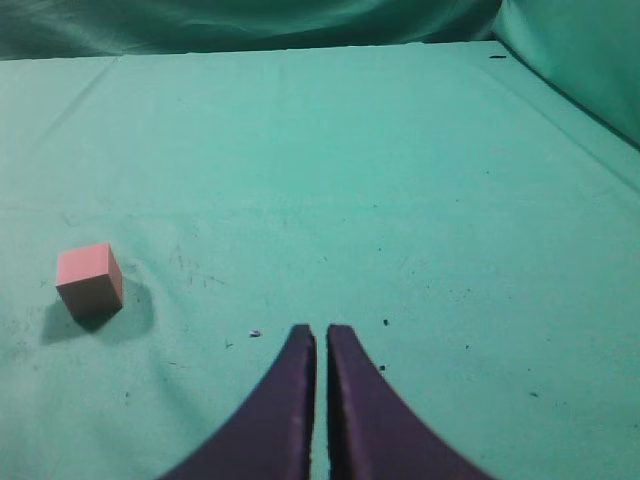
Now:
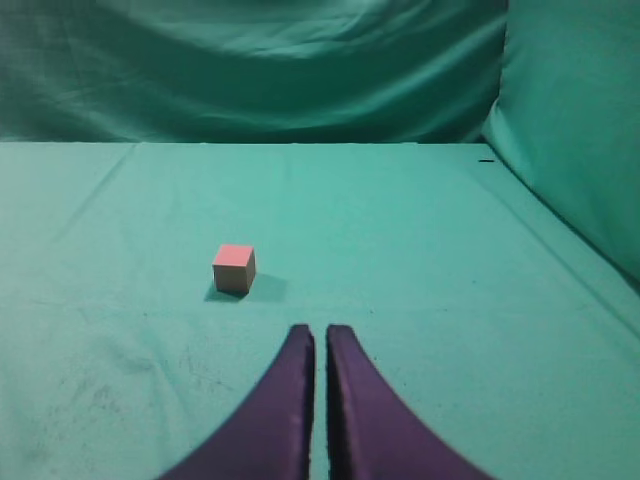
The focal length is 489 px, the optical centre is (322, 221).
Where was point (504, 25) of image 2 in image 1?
out of view
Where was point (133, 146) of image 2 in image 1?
[114, 60]
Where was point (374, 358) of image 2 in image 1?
[379, 249]
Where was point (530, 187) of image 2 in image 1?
[546, 78]
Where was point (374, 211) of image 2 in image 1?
[376, 111]
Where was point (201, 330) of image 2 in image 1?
[191, 229]
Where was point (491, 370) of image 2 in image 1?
[507, 255]
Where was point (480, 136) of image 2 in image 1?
[491, 33]
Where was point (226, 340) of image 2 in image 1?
[218, 238]
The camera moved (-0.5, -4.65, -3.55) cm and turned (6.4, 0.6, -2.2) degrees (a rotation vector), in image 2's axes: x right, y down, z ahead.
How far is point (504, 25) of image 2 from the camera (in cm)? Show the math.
In image 1: out of view, so can't triangulate
Estimated depth ≈ 70.8 cm
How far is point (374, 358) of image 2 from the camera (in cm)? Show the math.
In image 1: (379, 249)
Lens distortion: small
Corrected for the turn = (379, 249) rotated by (-6.4, -0.6, 2.2) degrees = (372, 306)
Shift in y = 306 - 358 = -52 px
Pixels from centre = 306 - 221 = 85 px
Depth = (focal length · move down - pixels from centre · move ahead) / shift = (489 · (-4.65) - 85 · (-3.55)) / (-52) = (-2273.85 - (-301.75)) / (-52) = -1972.1 / (-52) = 37.9 cm
